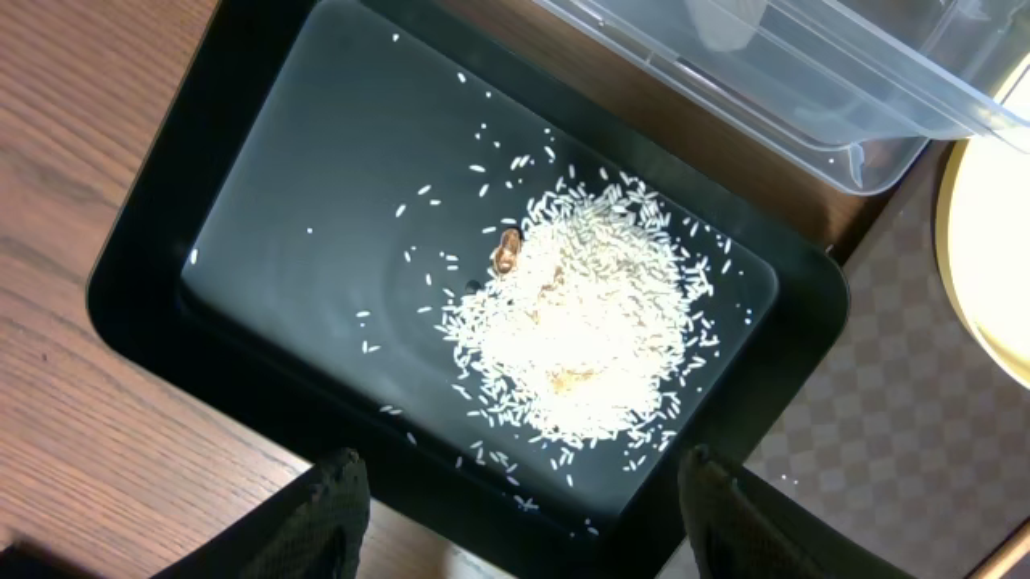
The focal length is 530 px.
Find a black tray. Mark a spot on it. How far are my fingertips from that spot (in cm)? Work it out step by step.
Where the fingertips would meet: at (513, 476), depth ≈ 9.5 cm
Black tray: at (298, 242), depth ≈ 24.5 cm
Forward = object depth - fingertip depth = 24.5 - 9.5 = 15.0 cm
Right of the fingertips ≈ -10.3 cm
Down from the fingertips ≈ -5.7 cm
Total distance = sqrt(forward^2 + right^2 + down^2) = sqrt(15.0^2 + (-10.3)^2 + (-5.7)^2) = 19.1 cm
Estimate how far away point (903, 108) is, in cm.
15.8
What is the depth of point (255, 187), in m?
0.241
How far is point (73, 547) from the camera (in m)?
0.278
